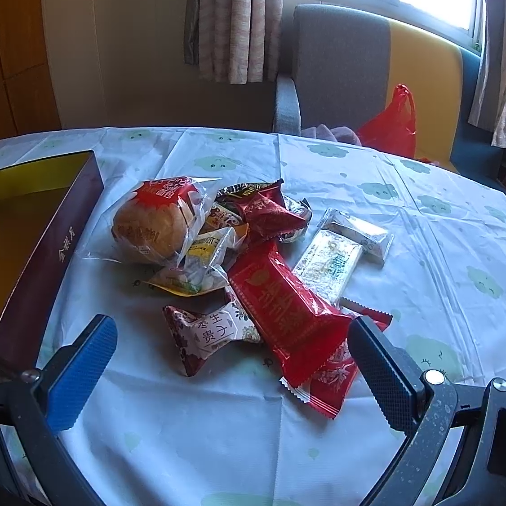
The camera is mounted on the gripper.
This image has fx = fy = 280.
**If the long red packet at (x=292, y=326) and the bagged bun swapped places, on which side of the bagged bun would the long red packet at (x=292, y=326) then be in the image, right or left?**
left

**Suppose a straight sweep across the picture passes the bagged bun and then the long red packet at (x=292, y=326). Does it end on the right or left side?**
right

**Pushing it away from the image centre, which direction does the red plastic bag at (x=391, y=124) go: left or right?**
right

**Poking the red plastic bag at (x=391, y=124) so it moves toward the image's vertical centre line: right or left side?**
right

